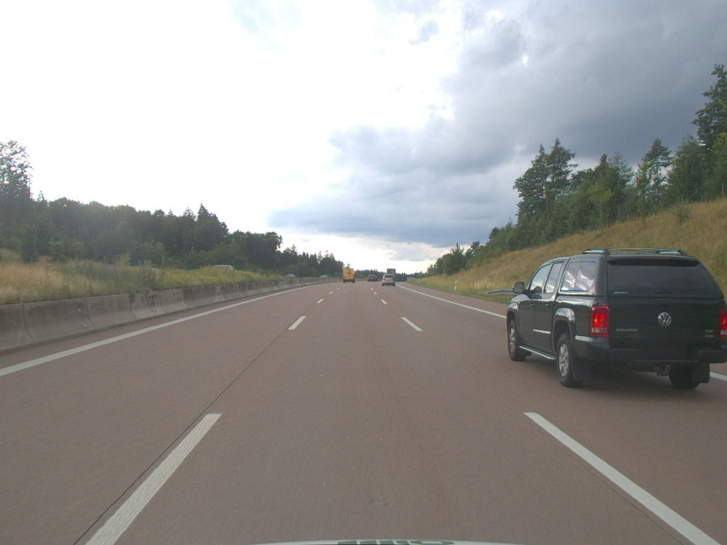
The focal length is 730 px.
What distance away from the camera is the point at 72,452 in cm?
616

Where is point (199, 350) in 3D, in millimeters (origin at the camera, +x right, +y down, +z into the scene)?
(-3151, 1433, 14088)

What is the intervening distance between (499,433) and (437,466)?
4.47 feet

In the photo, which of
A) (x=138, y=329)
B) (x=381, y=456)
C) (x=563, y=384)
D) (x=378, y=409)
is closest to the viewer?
(x=381, y=456)

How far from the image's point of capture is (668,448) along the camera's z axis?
656 centimetres

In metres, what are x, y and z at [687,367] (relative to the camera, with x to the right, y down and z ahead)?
(3.49, 0.97, 7.94)

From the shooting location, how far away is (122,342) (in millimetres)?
15516

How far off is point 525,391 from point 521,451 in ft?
11.1

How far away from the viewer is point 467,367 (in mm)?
12112

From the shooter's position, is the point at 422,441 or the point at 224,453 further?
the point at 422,441

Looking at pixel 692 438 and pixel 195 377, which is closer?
pixel 692 438

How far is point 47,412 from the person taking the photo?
792 centimetres

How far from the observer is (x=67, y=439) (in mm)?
6563

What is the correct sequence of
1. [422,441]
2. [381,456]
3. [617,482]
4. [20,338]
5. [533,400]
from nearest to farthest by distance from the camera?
[617,482], [381,456], [422,441], [533,400], [20,338]

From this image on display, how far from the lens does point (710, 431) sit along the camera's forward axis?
7389mm

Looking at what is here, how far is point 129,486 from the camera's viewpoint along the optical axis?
17.3ft

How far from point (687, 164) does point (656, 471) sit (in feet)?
227

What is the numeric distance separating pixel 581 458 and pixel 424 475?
4.85 feet

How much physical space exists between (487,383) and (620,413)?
2.44 metres

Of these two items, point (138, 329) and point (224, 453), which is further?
point (138, 329)

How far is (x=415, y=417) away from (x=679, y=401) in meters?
3.45

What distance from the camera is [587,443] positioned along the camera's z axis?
6728mm

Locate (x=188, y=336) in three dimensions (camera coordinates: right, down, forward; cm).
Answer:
(-411, 143, 1720)
